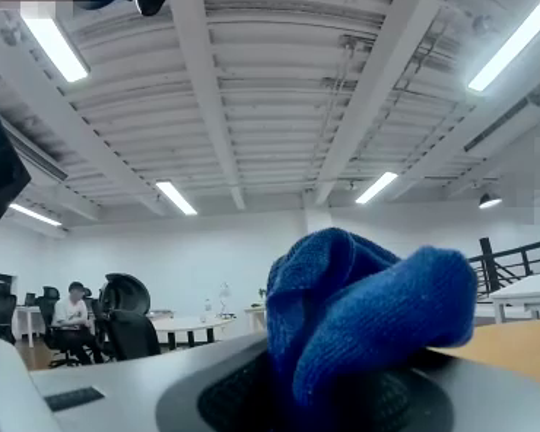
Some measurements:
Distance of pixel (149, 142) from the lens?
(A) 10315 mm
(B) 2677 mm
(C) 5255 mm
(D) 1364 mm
B
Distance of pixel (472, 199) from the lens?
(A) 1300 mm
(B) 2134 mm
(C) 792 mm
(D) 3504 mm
D
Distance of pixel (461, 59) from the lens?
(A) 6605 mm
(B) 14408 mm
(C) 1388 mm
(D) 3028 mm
C
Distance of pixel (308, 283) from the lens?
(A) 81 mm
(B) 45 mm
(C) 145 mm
A
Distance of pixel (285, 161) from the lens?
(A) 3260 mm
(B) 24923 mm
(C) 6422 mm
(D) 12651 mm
A
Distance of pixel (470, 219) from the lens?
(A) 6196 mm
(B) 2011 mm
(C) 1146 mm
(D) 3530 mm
D
